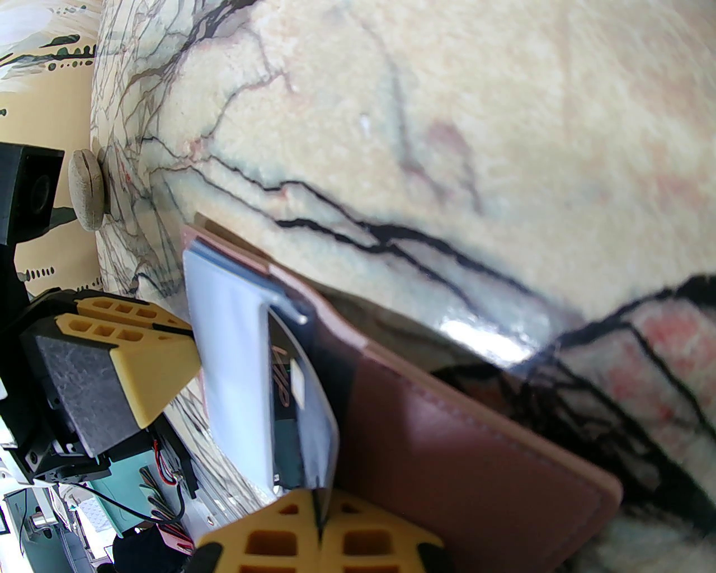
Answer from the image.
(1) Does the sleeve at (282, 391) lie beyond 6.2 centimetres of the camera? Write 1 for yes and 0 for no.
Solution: 1
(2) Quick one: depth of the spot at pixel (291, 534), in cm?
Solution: About 6.5 centimetres
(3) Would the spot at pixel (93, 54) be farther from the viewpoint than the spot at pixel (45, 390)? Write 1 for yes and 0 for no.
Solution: 1
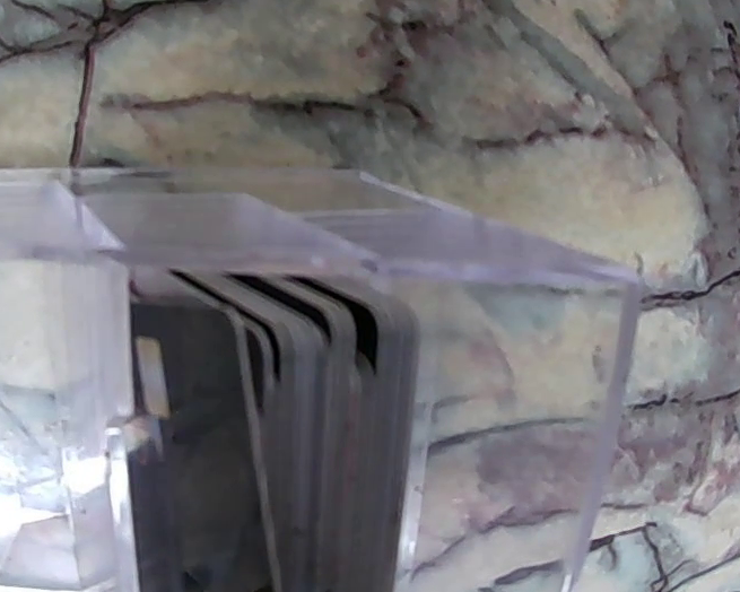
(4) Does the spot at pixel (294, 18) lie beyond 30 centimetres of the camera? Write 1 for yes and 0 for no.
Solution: 0
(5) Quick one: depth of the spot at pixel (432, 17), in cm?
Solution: About 14.1 centimetres
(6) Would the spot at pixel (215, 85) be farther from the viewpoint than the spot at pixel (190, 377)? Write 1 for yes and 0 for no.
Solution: 1
